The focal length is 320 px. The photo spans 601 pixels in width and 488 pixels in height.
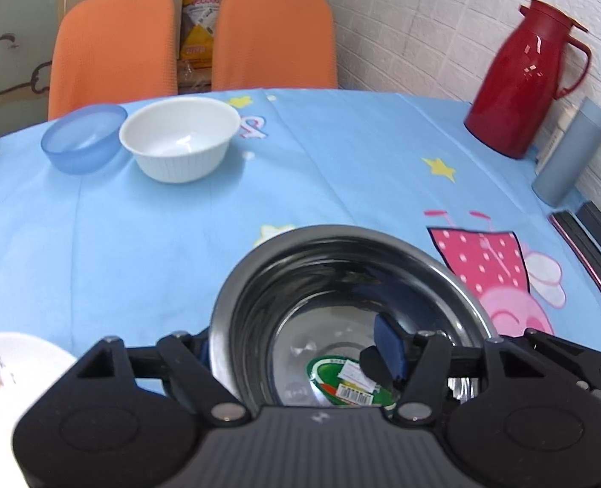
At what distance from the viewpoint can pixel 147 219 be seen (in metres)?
0.247

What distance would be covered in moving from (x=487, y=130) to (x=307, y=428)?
56.8 centimetres

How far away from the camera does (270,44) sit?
76.3 centimetres

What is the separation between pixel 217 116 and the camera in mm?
304

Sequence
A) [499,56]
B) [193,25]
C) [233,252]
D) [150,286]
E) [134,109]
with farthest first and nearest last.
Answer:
[193,25] → [499,56] → [134,109] → [233,252] → [150,286]

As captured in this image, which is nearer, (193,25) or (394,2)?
(394,2)

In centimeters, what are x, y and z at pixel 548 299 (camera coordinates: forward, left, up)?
(25.5, -25.8, -6.0)

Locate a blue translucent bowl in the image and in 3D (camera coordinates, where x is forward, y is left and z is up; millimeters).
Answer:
[81, 138], at (292, 259, 121)

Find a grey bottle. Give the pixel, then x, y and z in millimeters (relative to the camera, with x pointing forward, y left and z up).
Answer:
(569, 155), at (328, -391, 131)

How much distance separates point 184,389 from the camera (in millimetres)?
68

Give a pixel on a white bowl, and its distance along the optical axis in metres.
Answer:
[181,138], 0.314 metres

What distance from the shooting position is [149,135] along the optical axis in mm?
286

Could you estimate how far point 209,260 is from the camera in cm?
23.1

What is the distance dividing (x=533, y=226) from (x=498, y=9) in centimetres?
51.7

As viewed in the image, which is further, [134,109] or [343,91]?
[343,91]

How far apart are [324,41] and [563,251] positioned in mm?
840

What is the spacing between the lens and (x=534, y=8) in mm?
300

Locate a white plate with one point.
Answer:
(7, 389)

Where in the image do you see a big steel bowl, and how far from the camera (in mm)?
[335, 234], 159 mm

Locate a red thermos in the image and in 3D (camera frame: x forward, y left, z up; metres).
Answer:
[522,78], at (0.374, -0.358, 0.274)

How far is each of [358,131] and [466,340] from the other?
0.322 m

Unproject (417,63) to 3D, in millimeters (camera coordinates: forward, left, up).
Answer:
(724, -311, 495)

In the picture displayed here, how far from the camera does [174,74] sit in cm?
68.0
